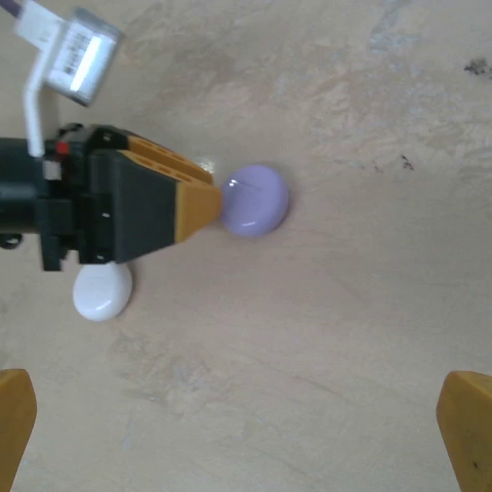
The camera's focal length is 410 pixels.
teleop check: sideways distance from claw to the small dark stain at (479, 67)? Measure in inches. For the small dark stain at (479, 67): 5.7 inches right.
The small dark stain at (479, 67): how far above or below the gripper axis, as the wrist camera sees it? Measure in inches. You need 2.3 inches up.
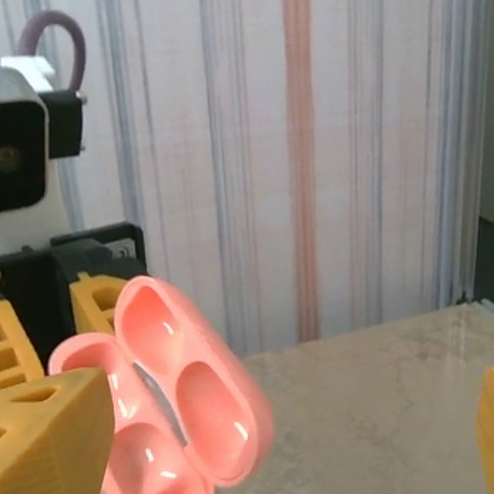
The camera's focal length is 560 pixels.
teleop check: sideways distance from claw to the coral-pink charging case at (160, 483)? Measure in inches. For the coral-pink charging case: 1.2 inches left.
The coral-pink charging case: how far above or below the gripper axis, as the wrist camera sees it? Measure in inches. You need 1.8 inches down.
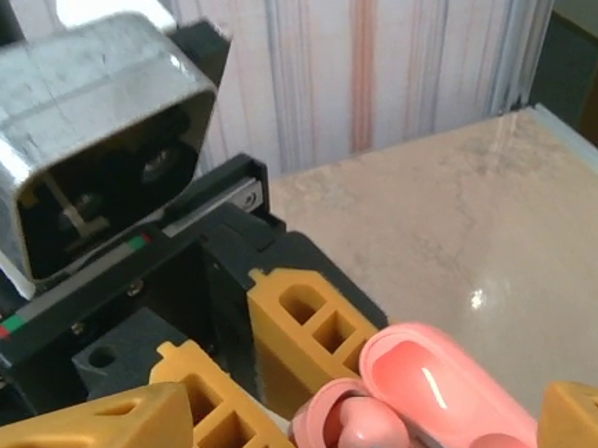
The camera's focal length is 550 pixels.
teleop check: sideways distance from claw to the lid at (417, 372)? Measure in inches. For the lid: 0.5 inches right.
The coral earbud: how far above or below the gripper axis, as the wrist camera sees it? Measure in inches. You need 0.8 inches down.
